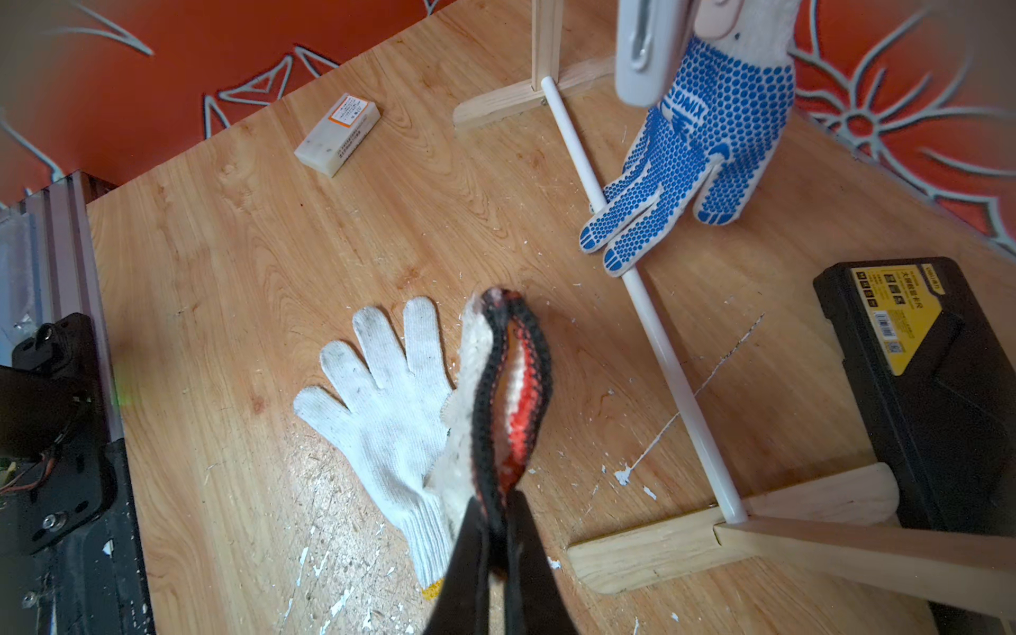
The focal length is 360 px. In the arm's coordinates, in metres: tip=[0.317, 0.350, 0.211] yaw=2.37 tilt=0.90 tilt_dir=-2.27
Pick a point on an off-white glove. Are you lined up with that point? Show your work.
Off-white glove: at (386, 428)
Where the gripper would land, going straight down: (523, 496)
Gap right in the image ≈ -0.110 m
Gap up in the image ≈ 0.045 m
Image right, in the arm's axes = (cos(yaw), sin(yaw)) = (cos(2.37), sin(2.37)) = (-0.717, 0.697)
Image up, in the arm's axes = (-sin(yaw), cos(yaw)) = (-0.697, -0.717)
Move = gap right × image right + gap up × image up = -0.110 × (-0.717, 0.697) + 0.045 × (-0.697, -0.717) = (0.048, -0.109) m
New position = tip + move = (0.317, 0.350) + (0.048, -0.109) = (0.365, 0.241) m
Distance to move = √(0.048² + (-0.109)²) = 0.119 m
Lined up (within 0.02 m)? 0.119 ≥ 0.02, so no
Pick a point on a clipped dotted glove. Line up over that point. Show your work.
Clipped dotted glove: at (710, 133)
Where the gripper would land, going straight down: (523, 496)
Gap right in the image ≈ 0.125 m
Gap up in the image ≈ 0.190 m
Image right, in the arm's axes = (cos(yaw), sin(yaw)) = (cos(2.37), sin(2.37)) = (-0.717, 0.697)
Image up, in the arm's axes = (-sin(yaw), cos(yaw)) = (-0.697, -0.717)
Move = gap right × image right + gap up × image up = 0.125 × (-0.717, 0.697) + 0.190 × (-0.697, -0.717) = (-0.222, -0.049) m
New position = tip + move = (0.317, 0.350) + (-0.222, -0.049) = (0.095, 0.301) m
Distance to move = √((-0.222)² + (-0.049)²) = 0.227 m
Lined up before the move (within 0.02 m)? 0.227 ≥ 0.02, so no
